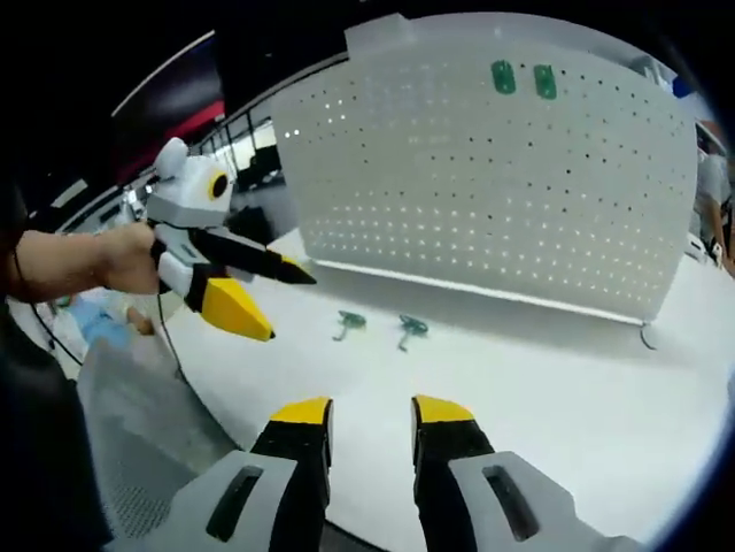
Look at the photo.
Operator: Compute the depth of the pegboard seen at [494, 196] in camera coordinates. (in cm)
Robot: 27.0 centimetres
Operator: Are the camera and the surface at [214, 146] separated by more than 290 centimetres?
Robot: Yep
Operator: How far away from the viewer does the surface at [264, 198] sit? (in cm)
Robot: 235.0 centimetres
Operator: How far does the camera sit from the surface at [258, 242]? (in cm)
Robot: 252.0 centimetres
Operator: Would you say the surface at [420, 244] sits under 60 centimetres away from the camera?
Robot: Yep
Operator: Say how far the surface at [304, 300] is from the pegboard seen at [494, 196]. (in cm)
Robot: 34.4 centimetres
